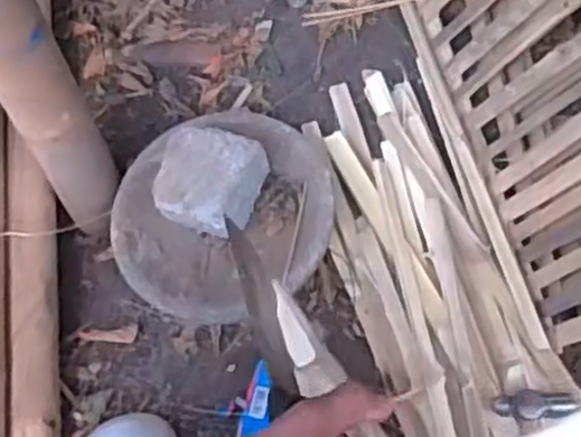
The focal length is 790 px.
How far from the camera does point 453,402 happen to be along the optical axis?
0.810m

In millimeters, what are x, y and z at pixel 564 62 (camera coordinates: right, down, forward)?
(290, -164, 805)

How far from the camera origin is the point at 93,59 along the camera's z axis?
3.455 ft

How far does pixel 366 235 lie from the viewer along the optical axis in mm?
918

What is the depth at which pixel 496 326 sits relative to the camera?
2.729 ft

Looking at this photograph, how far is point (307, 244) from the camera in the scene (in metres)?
0.868

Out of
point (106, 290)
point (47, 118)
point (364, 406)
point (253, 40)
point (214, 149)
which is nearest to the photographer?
point (364, 406)

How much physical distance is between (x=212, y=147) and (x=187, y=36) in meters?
0.265

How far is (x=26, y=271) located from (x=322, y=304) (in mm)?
327

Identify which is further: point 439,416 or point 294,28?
point 294,28

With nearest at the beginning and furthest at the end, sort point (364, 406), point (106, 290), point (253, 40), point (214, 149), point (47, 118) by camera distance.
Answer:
1. point (364, 406)
2. point (47, 118)
3. point (214, 149)
4. point (106, 290)
5. point (253, 40)

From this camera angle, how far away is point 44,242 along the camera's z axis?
909mm

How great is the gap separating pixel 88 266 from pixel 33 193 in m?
0.107

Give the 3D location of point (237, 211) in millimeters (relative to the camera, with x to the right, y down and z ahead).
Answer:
(-57, -9, 863)

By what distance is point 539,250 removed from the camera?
0.859 metres

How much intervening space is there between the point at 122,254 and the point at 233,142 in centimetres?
17.3

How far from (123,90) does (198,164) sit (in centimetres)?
24.0

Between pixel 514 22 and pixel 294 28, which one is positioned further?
pixel 294 28

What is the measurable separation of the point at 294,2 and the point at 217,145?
313 millimetres

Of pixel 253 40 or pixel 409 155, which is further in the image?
pixel 253 40

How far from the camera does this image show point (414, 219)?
898 mm

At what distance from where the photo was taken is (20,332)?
0.859 meters

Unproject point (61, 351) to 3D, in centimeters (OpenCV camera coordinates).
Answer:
(-25.2, 14.3, 90.4)
